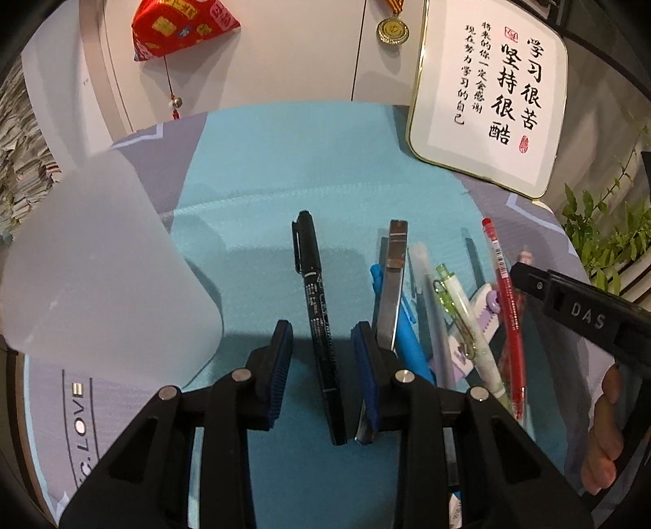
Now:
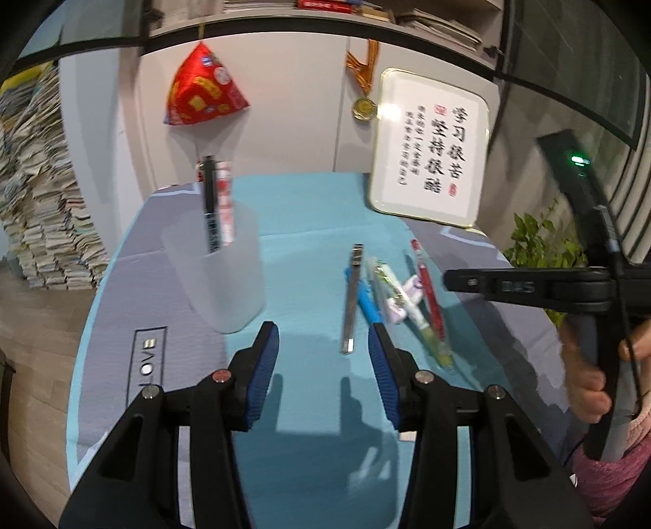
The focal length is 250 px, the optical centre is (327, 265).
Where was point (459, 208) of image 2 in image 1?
[530, 172]
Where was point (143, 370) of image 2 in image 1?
[77, 428]
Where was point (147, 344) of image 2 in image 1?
[75, 390]
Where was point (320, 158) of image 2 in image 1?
[334, 87]
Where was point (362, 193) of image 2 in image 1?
[395, 132]
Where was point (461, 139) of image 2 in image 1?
[537, 79]
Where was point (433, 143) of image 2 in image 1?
[503, 75]
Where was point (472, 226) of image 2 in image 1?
[541, 198]
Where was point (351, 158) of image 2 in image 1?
[374, 90]
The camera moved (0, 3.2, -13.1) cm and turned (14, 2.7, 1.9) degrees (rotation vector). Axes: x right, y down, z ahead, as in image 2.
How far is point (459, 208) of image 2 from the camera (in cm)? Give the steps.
Same point in image 1: (530, 172)
Lens distortion: too large to triangulate
Depth by eye ≈ 36.1 cm
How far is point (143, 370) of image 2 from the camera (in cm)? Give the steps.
Same point in image 1: (77, 428)
Lens distortion: too large to triangulate
Depth by eye ≈ 16.3 cm
